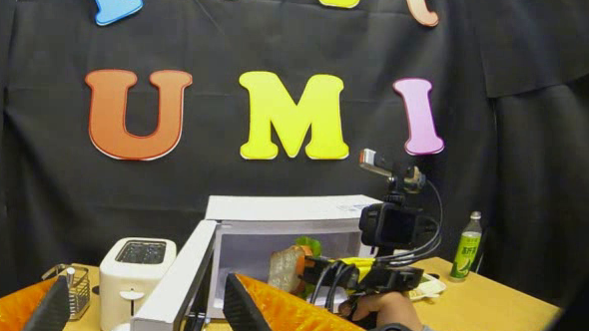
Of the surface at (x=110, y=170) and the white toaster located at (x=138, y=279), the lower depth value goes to the white toaster located at (x=138, y=279).
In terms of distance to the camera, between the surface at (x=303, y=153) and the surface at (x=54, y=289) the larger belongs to the surface at (x=303, y=153).
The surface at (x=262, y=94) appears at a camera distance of 36.6 inches.
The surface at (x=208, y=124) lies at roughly 34.2 inches from the camera.
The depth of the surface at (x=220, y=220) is 19.1 inches.
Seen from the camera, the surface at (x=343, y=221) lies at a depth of 21.3 inches.
